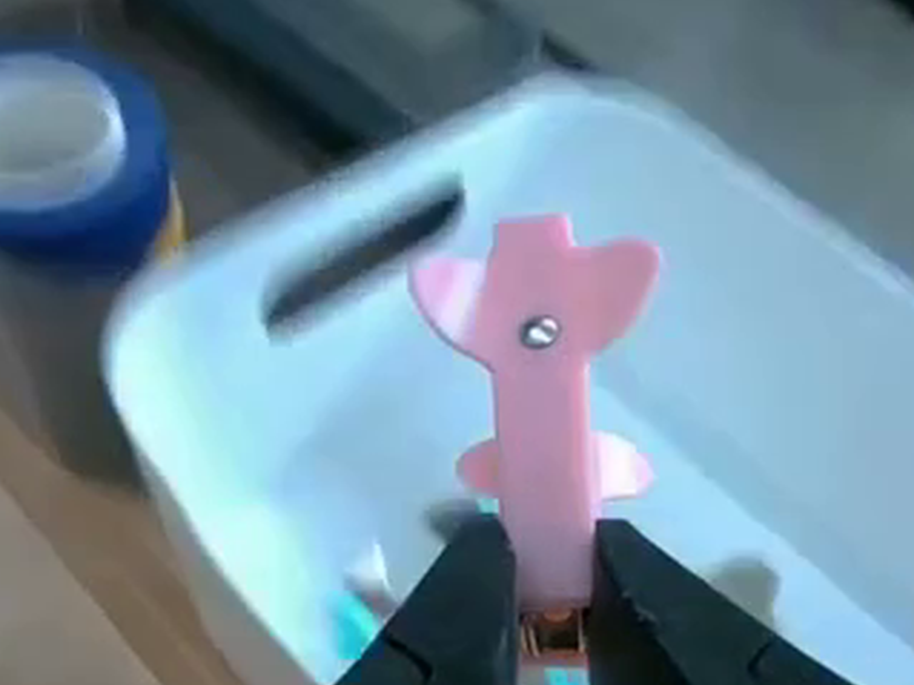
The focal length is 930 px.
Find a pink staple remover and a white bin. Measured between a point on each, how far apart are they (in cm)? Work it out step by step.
Pink staple remover: pixel (534, 368), depth ≈ 10.9 cm
White bin: pixel (883, 425), depth ≈ 20.7 cm
Gap across the image ≈ 8.5 cm
Depth gap = 20.7 − 10.9 = 9.8 cm
Straight-line distance = √(gap across the image² + depth gap²) = √(8.5² + 9.8²) = 13.0 cm
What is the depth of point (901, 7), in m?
2.45
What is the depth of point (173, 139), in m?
0.29
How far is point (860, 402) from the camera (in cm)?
20.9
